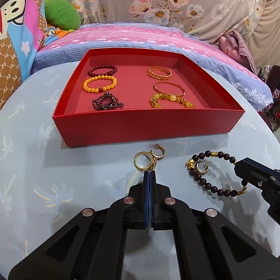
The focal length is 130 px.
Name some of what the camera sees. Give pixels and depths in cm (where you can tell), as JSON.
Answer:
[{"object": "gold hoop earring", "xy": [159, 151]}, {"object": "red tray", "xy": [147, 126], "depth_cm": 13.6}, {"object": "gold ring", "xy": [141, 161]}, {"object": "dark beaded bracelet", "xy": [216, 174]}]

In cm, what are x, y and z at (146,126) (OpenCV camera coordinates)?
(0.7, -1.4, 13.5)

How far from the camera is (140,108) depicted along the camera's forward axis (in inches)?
4.52

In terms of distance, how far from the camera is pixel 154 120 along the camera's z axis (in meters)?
0.129

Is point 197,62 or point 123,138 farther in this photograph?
point 197,62

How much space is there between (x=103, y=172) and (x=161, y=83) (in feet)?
0.680

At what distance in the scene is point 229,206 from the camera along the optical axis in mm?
114

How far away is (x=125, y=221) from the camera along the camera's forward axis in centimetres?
6.4

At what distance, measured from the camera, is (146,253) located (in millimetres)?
85

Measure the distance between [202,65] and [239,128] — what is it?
0.338 meters

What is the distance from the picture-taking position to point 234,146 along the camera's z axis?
0.169 m

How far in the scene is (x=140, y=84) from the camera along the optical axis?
0.238 metres

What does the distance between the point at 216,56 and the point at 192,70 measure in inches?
17.38

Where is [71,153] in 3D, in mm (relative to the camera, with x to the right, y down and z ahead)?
(-79, 15, 138)

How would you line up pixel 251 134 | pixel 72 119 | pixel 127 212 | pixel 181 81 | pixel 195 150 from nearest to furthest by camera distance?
pixel 127 212
pixel 72 119
pixel 195 150
pixel 251 134
pixel 181 81

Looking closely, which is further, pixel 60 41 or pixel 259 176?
pixel 60 41

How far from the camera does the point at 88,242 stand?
0.048 metres

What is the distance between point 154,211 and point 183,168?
8.2cm
